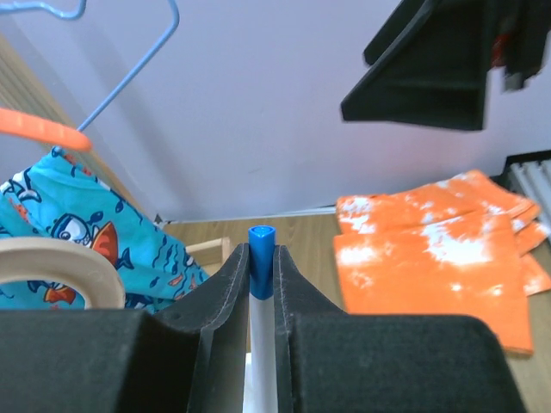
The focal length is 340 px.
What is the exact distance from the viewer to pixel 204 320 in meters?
0.071

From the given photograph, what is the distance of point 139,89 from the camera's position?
0.572m

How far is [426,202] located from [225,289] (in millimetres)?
566

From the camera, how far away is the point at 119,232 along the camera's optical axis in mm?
349

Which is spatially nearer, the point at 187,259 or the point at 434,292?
the point at 187,259

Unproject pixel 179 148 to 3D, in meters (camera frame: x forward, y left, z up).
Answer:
(0.659, 0.192, 0.122)

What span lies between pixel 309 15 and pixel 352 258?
0.367m

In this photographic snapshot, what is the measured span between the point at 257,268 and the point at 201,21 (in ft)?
1.549

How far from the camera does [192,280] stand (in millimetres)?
419

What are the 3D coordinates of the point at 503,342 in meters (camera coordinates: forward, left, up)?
(0.420, -0.284, -0.167)

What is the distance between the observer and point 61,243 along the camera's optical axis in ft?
0.396

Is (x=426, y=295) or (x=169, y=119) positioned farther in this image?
(x=169, y=119)

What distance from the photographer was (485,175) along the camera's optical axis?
61.5 centimetres

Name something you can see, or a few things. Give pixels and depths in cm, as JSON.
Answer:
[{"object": "blue cap", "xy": [262, 245], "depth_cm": 14.1}]

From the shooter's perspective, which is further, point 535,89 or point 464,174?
point 464,174

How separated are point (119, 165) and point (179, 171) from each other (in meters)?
0.121

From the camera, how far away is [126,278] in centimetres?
35.8

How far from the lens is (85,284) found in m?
0.134
